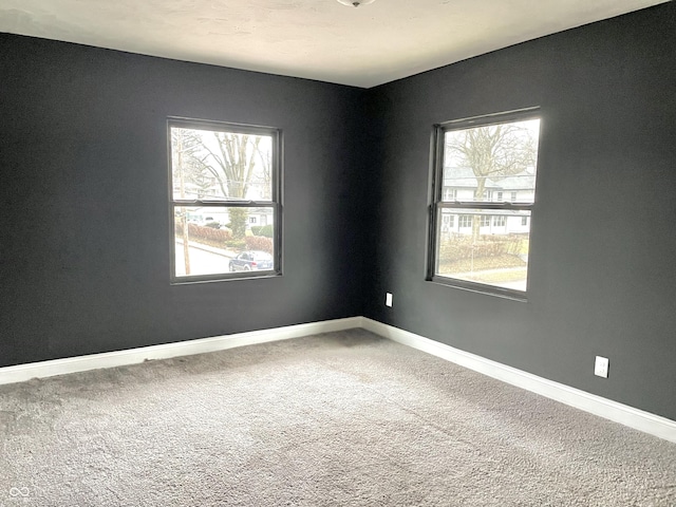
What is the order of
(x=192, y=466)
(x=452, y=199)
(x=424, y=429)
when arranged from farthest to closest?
(x=452, y=199)
(x=424, y=429)
(x=192, y=466)

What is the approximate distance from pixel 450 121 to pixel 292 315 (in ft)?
7.47

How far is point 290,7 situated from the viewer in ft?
8.97

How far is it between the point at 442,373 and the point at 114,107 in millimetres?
3231

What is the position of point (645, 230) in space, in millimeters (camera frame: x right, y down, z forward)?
(1779, -131, 2756)

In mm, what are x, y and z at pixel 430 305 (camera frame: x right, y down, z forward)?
(817, 462, 4215)

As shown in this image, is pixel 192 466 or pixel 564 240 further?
pixel 564 240

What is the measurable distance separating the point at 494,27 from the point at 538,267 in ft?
5.30

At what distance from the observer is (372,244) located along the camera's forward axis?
16.0ft

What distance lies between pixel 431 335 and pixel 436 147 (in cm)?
165

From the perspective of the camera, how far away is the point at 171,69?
3.80 m

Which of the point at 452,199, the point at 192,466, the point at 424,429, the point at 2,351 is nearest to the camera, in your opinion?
the point at 192,466

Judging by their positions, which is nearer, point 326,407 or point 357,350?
point 326,407

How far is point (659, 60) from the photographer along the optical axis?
8.71 ft

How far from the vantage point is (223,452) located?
8.25ft

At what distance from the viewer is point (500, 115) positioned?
11.8 feet

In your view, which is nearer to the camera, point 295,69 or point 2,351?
point 2,351

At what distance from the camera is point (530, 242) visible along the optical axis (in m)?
3.38

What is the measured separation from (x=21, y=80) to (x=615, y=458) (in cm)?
435

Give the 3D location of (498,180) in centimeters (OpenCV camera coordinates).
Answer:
(123, -56, 365)

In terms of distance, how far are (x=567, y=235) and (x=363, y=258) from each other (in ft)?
7.32

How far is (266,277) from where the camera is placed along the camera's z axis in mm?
4449

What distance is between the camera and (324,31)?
10.2ft
